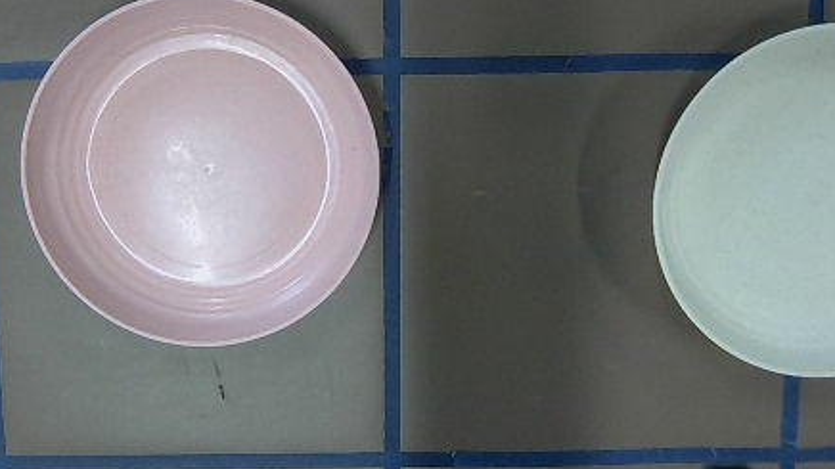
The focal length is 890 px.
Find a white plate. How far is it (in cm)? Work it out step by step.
Pixel: (811, 203)
Edges: (807, 29), (807, 376)
Size in the image = 376 - 29 = 347 px
Real size: about 19.8 cm
Depth = focal length * real size / size in the image = 890 * 19.8 / 347 = 50.8 cm
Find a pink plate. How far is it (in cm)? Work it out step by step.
Pixel: (202, 148)
Edges: (74, 43), (327, 296)
Size in the image = sqrt((327 - 74)^2 + (296 - 43)^2) = 358 px
Real size: about 20.3 cm
Depth = focal length * real size / size in the image = 890 * 20.3 / 358 = 50.5 cm
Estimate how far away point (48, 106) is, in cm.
50.3
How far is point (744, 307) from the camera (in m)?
0.52
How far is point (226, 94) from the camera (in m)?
0.52
